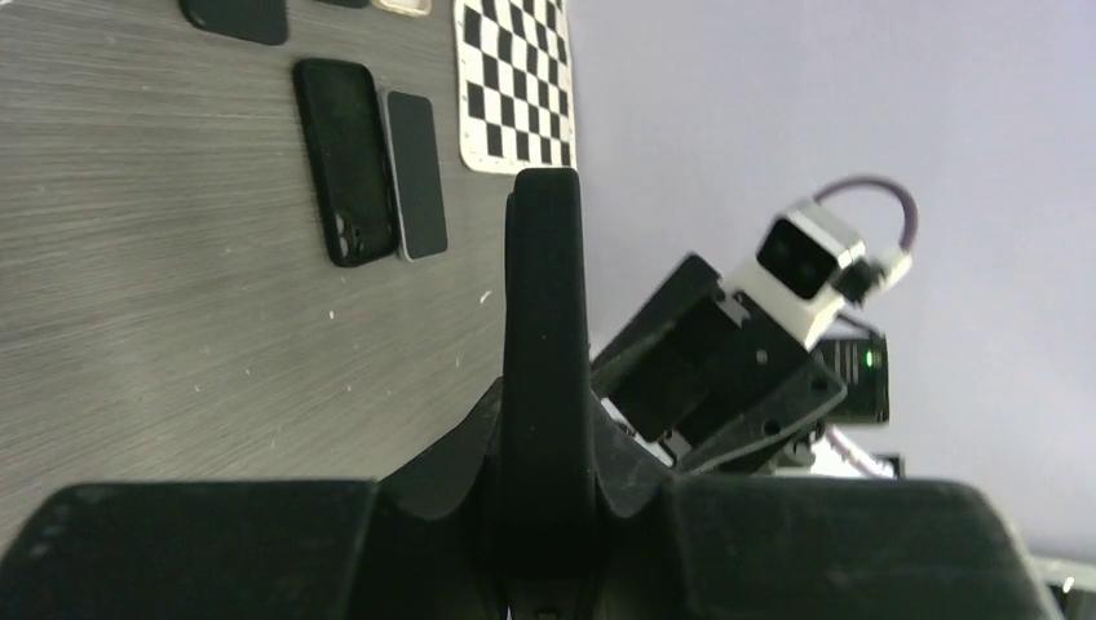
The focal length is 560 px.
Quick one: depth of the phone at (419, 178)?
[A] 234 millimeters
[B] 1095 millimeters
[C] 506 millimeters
[C] 506 millimeters
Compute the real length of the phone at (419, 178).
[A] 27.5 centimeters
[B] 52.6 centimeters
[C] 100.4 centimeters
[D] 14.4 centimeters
[D] 14.4 centimeters
